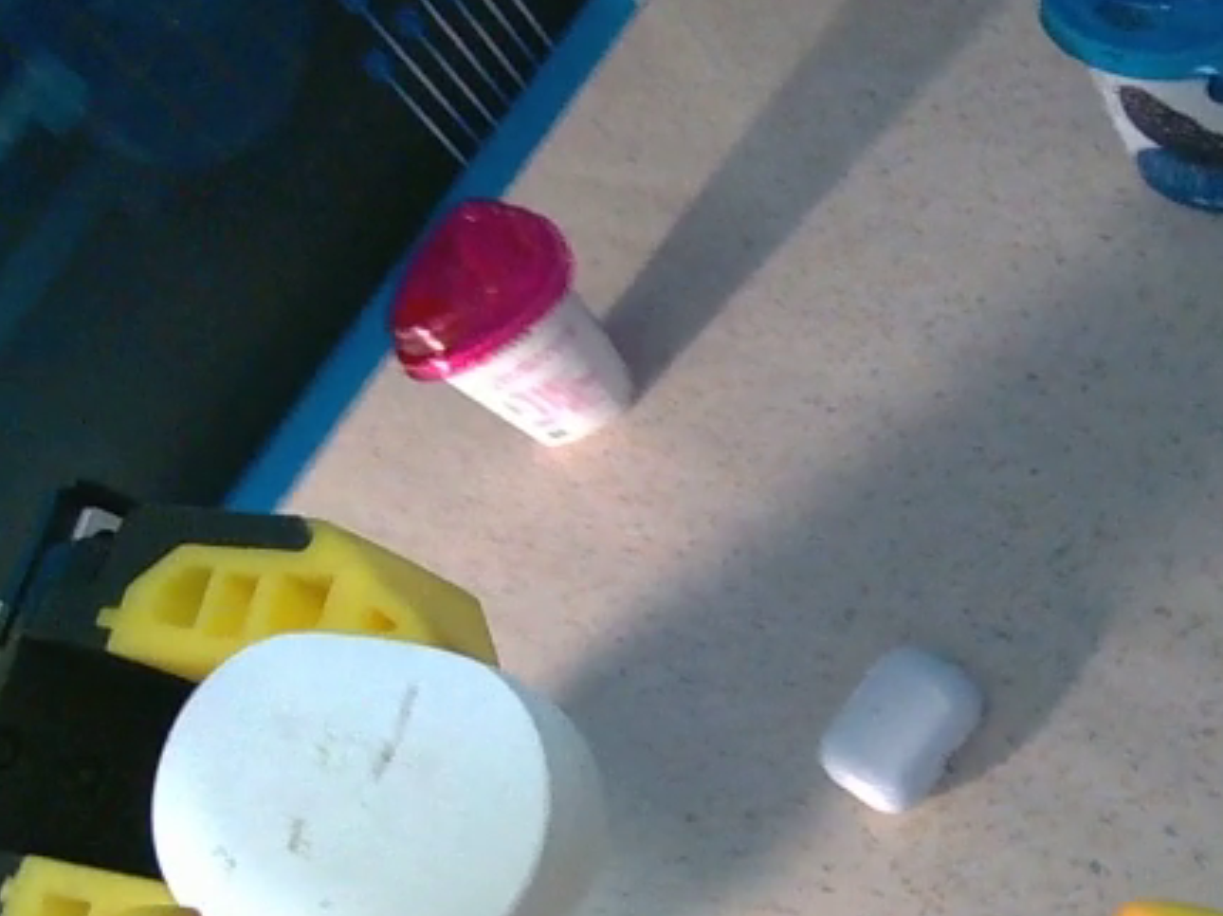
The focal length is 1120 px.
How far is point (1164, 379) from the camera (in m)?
0.43
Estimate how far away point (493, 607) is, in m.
0.57
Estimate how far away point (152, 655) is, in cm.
17.4
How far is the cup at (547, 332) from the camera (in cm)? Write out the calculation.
Actual size ≈ 11.7 cm
Opposite edges: (412, 265), (626, 372)
Size in the image = √((626 - 412)² + (372 - 265)²) = 239 px
Depth = focal length × actual size / size in the image = 1120 × 11.7 / 239 = 54.8 cm
